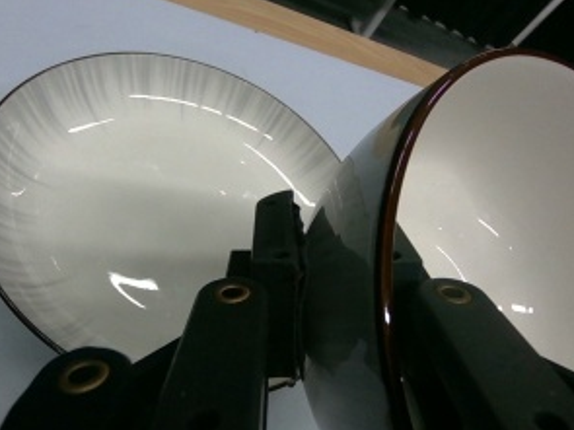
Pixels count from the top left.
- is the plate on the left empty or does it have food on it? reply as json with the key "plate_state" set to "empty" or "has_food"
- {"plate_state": "empty"}
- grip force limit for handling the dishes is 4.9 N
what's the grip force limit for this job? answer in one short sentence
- the grip force limit is 4.9 N.
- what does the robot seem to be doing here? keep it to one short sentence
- it seems to be handling a bowl by its rim next to a plate.
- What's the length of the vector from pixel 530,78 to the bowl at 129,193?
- Around 17.1 centimetres
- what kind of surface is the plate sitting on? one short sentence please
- it's on a pale, bluish-white tabletop with a wood-coloured edge.
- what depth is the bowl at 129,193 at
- Around 20.3 centimetres
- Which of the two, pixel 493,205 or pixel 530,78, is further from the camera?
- Pixel 493,205
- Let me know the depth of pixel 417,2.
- Around 221.8 centimetres
